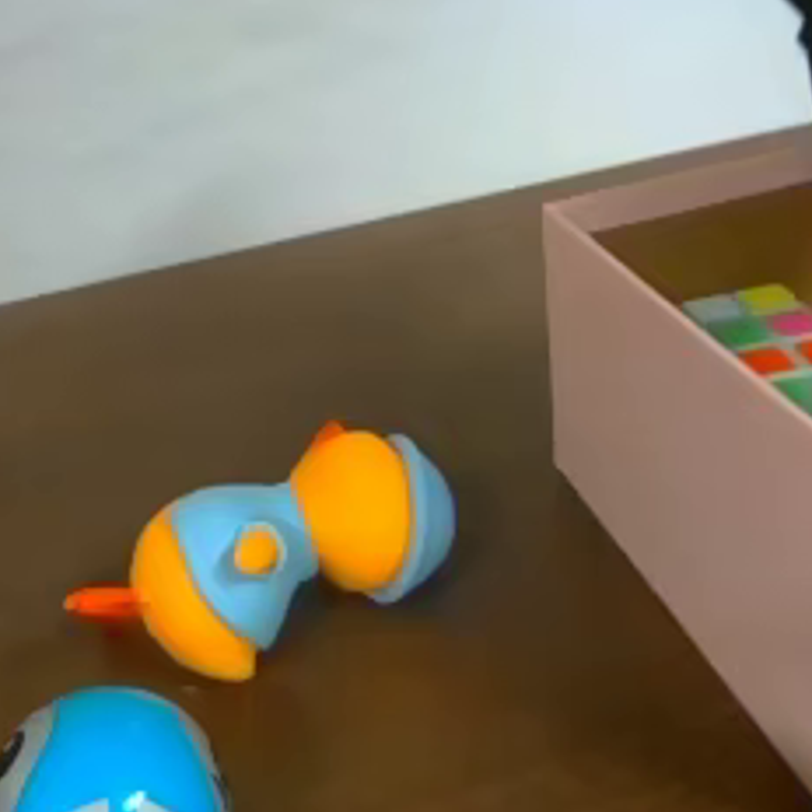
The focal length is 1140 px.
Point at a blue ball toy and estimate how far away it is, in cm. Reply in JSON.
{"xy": [106, 796], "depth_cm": 25.0}
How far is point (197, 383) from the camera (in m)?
0.515
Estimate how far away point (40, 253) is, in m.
0.615
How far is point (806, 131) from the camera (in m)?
0.657
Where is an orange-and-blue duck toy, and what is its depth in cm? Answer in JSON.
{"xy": [348, 526], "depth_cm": 34.6}
